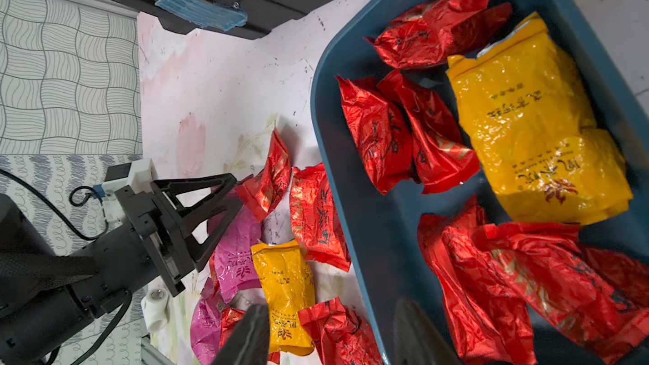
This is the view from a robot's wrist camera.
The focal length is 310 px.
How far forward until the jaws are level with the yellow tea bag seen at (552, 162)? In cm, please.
8.5 cm.
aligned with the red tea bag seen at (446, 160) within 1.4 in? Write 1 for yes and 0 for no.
0
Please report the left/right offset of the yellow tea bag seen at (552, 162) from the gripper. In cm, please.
Right: 12.3 cm.
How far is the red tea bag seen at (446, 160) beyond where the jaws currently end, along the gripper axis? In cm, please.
11.7 cm.
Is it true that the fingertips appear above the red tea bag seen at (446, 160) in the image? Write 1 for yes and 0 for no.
0.
